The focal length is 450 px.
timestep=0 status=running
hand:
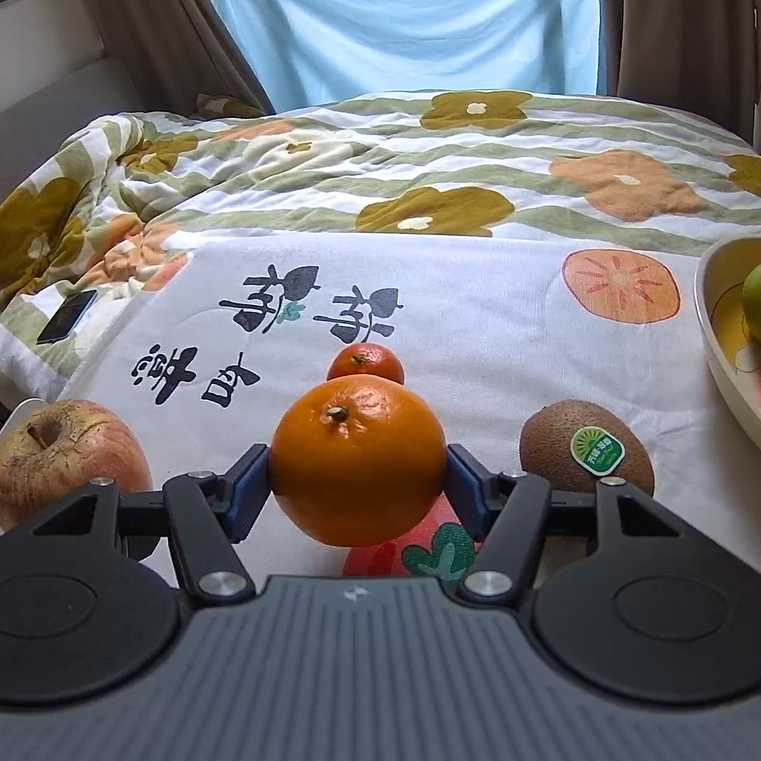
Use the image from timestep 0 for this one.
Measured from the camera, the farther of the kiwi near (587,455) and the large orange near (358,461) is the kiwi.
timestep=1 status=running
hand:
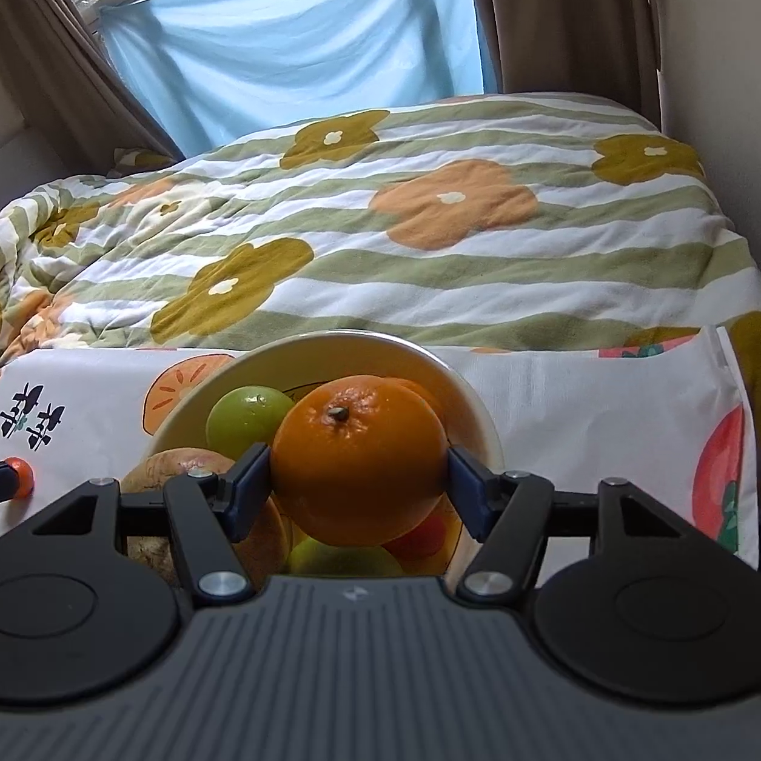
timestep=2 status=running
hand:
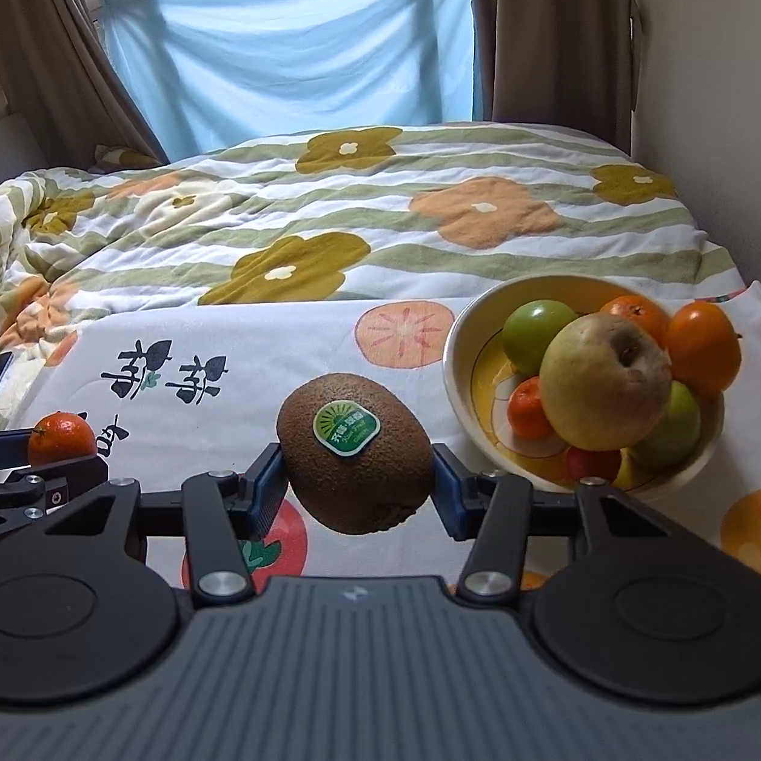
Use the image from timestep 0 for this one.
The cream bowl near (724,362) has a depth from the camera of 156 millimeters.
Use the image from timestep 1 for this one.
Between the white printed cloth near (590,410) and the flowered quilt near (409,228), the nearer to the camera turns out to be the white printed cloth.
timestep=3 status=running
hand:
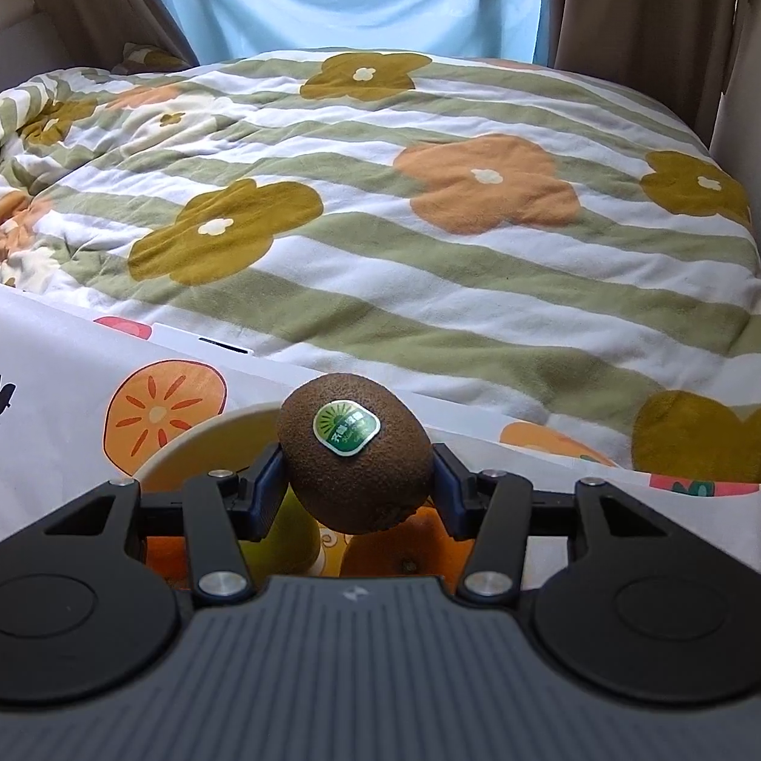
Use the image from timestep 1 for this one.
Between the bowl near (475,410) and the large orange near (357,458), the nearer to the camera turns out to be the large orange.
